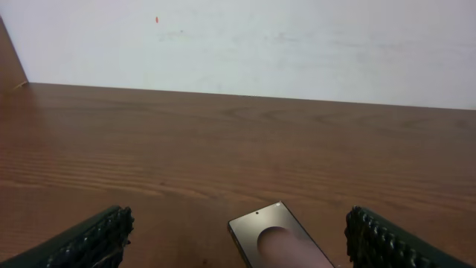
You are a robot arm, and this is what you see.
Please estimate the fingertips' distance from the phone.
A. 186mm
B. 274mm
A
